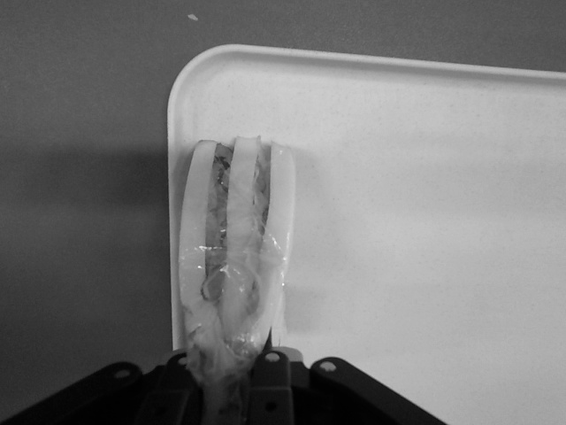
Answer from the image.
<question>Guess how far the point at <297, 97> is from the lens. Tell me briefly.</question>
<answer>18.5 cm from the camera.</answer>
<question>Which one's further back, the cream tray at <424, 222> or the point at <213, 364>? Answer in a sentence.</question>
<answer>The cream tray at <424, 222>, it's more distant.</answer>
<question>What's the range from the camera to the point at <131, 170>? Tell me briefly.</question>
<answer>Depth: 18.7 cm.</answer>
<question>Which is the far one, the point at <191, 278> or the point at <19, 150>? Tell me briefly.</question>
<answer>Looks like the point at <19, 150>.</answer>
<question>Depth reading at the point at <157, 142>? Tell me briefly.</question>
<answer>Maybe 18.5 cm.</answer>
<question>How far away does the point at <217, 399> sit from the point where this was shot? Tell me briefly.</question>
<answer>Roughly 10.8 cm from the viewpoint.</answer>
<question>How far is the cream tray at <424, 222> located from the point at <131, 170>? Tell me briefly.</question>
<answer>Somewhere around 17.3 cm.</answer>
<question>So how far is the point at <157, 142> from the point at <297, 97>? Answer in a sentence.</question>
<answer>I'd say 7.9 cm.</answer>
